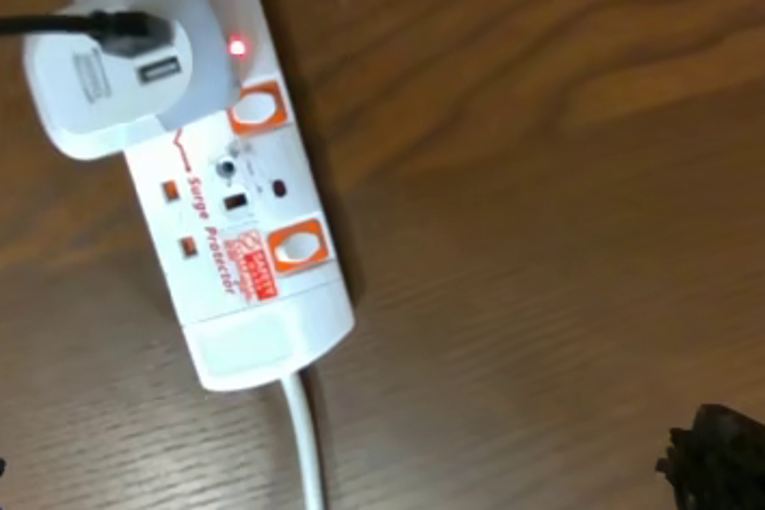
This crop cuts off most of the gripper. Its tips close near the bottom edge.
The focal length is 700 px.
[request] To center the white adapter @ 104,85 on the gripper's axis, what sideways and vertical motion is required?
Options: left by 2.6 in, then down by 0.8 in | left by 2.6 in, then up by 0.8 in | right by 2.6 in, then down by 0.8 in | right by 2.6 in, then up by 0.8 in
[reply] left by 2.6 in, then up by 0.8 in
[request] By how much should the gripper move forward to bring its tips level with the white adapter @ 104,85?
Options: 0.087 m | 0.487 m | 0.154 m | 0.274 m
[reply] 0.154 m
